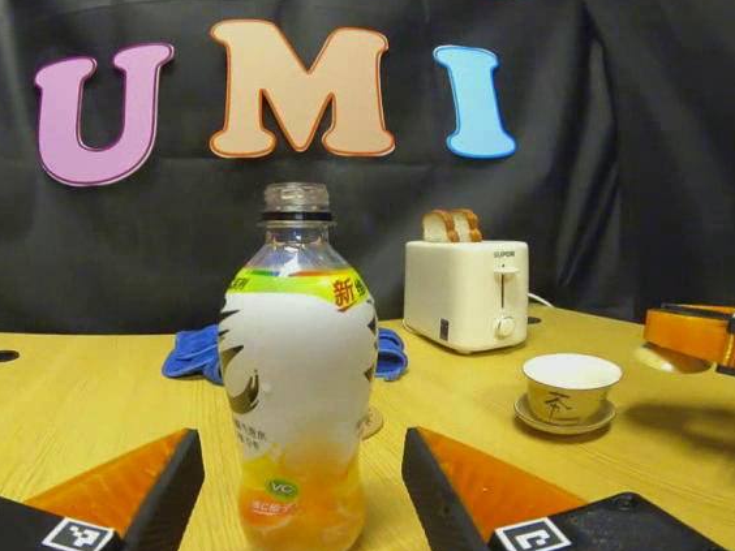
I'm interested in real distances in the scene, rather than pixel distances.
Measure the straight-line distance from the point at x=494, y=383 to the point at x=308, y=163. 57.3 centimetres
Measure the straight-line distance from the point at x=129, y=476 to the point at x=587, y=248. 112.5 centimetres
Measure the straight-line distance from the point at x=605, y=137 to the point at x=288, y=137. 86.8 centimetres
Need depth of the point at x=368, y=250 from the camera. 85.4 centimetres
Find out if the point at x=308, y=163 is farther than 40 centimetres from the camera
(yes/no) yes
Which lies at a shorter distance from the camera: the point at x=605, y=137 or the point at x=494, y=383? the point at x=494, y=383
